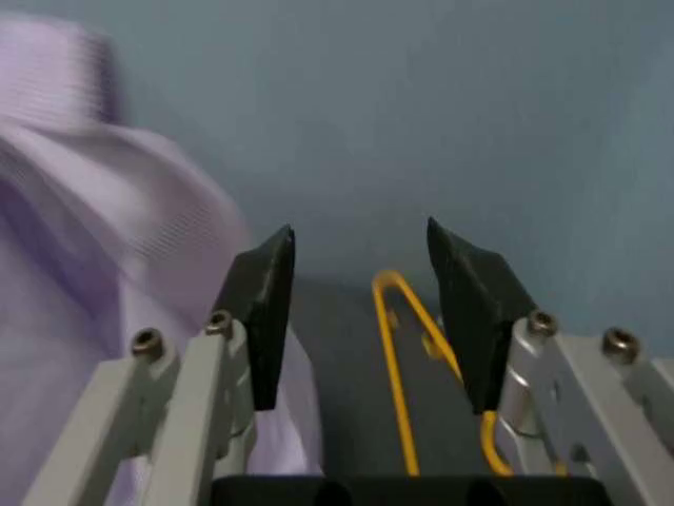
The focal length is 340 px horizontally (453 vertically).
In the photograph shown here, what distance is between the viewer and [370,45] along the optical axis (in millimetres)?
376

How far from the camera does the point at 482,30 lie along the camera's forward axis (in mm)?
340

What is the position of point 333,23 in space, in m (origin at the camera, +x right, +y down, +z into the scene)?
(-0.001, -0.191, 0.375)

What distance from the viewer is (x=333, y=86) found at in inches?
16.09

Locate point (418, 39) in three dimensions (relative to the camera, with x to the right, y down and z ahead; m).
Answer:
(0.090, -0.171, 0.360)

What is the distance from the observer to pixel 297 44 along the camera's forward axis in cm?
39.5

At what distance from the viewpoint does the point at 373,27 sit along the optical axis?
0.367 m

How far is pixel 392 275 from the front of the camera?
1.712 feet

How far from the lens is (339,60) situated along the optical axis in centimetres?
39.2

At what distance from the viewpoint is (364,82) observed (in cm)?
39.7

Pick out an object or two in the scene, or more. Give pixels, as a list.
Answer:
- yellow wire hanger [385,322]
